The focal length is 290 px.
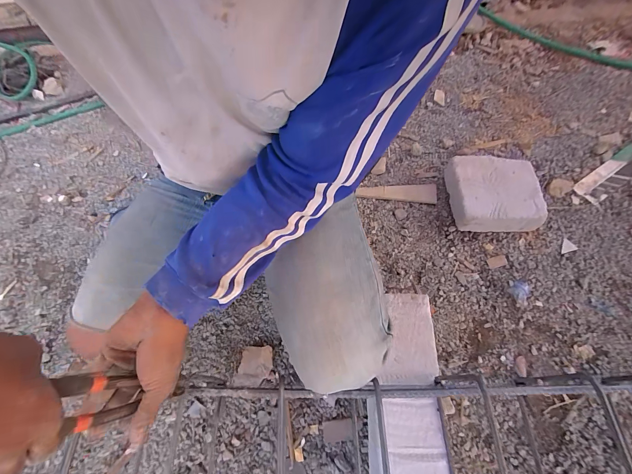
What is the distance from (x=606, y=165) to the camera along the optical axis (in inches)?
29.79

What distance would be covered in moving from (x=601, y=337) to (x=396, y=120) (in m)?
0.743

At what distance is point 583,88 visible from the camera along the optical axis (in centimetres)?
87.6

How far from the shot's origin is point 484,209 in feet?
2.276

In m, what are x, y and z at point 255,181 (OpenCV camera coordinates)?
(-0.068, -0.062, 0.327)

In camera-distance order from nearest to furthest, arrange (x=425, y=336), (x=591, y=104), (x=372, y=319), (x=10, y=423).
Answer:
(x=10, y=423) → (x=372, y=319) → (x=425, y=336) → (x=591, y=104)

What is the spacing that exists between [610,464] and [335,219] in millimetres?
710

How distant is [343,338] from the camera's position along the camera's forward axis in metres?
0.314

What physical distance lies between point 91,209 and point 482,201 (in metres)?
1.114

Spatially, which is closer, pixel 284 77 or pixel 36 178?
pixel 284 77

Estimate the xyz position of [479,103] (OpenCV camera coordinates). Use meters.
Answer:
(0.516, -0.420, 0.918)

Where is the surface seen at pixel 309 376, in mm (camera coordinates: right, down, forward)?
(-8, 160, 334)

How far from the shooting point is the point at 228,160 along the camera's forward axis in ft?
1.160

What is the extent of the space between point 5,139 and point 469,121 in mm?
1666

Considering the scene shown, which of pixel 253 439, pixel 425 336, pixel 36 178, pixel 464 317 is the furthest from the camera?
pixel 36 178

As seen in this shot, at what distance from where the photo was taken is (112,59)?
207 mm

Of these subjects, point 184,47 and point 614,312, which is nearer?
point 184,47

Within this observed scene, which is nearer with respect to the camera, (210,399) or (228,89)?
(228,89)

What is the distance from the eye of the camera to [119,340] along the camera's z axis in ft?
0.971

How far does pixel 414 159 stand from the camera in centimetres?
86.3

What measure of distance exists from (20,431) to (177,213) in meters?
0.345

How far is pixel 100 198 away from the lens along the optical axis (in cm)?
92.1

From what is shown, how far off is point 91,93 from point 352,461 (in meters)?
1.524
